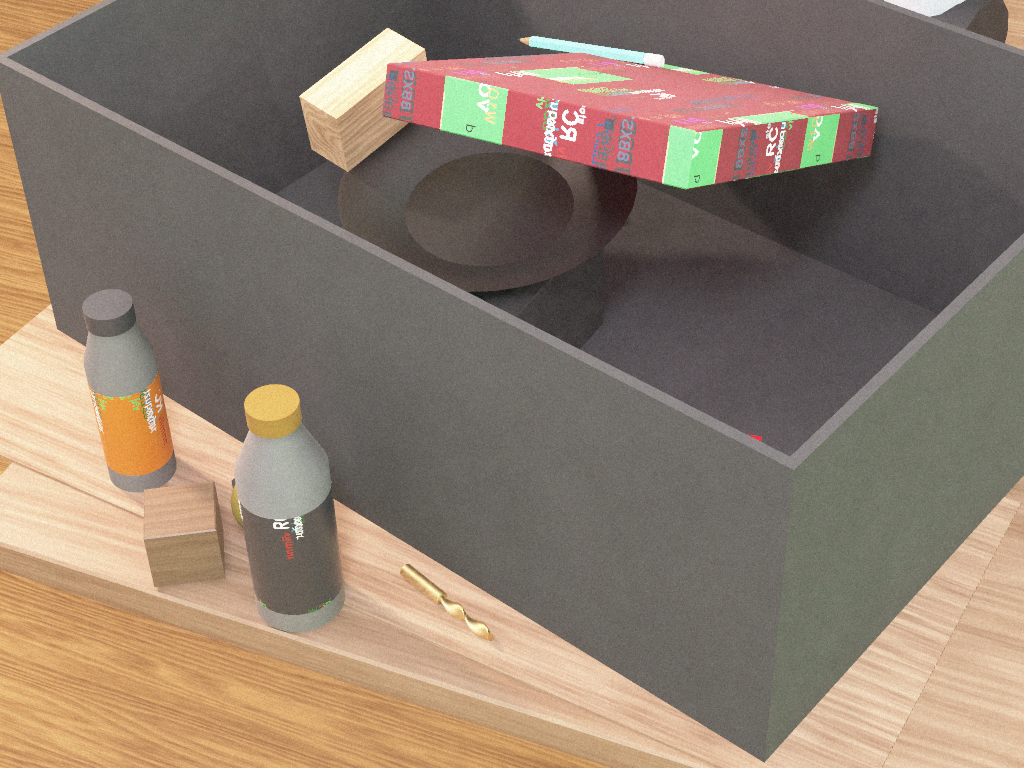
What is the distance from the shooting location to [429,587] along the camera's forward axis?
1.103 meters

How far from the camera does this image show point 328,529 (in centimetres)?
105.5

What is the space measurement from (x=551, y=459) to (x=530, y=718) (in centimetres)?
15.8

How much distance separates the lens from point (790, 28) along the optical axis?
124.6cm

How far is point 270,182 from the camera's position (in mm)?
1413

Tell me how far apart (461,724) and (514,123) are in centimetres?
96.1

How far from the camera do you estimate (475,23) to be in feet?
4.763

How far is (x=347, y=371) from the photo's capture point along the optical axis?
1082mm

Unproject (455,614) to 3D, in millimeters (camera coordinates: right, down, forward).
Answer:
(-33, 136, 1093)

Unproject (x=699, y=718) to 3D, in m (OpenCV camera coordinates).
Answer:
(0.104, 0.186, 1.030)

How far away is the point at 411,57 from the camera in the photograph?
1236mm

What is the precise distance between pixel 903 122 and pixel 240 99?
18.64 inches

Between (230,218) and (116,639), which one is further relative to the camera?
(116,639)

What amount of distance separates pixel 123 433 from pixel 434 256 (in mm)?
229

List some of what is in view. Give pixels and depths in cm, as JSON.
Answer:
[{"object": "block", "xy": [184, 534], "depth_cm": 109.5}, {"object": "box", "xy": [631, 116], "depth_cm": 103.1}]

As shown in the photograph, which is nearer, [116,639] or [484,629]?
[484,629]

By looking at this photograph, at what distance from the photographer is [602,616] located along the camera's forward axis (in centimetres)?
104.0

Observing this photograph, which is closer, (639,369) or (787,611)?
(787,611)
